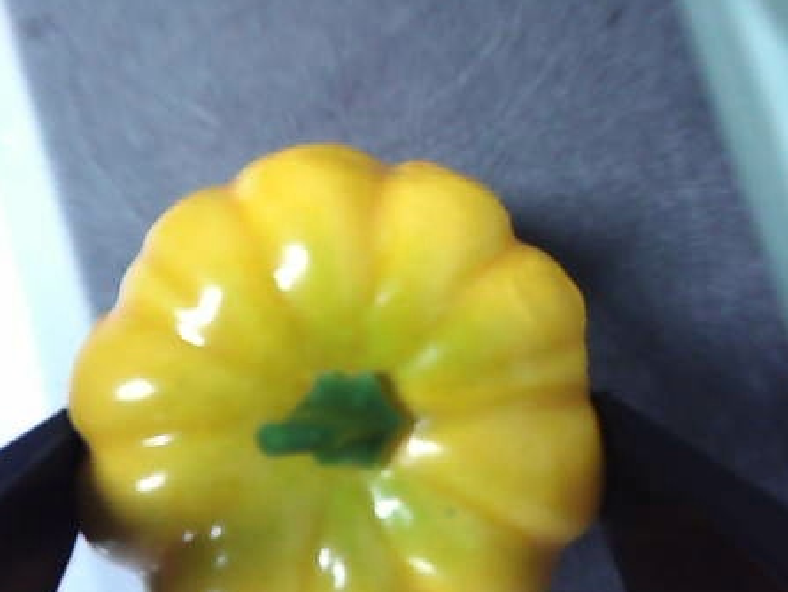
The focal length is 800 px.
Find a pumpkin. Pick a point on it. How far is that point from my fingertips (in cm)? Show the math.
Where the fingertips would meet: at (344, 425), depth ≈ 12.3 cm
Pumpkin: at (342, 396), depth ≈ 9.8 cm
Forward = object depth - fingertip depth = 9.8 - 12.3 = -2.5 cm
Right of the fingertips ≈ 0.0 cm
Down from the fingertips ≈ -1.0 cm
Total distance = √(forward² + right² + down²) = √((-2.5)² + 0.0² + (-1.0)²) = 2.7 cm
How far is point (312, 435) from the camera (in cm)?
9.7
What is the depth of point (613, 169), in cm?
18.4
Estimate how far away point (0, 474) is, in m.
0.097
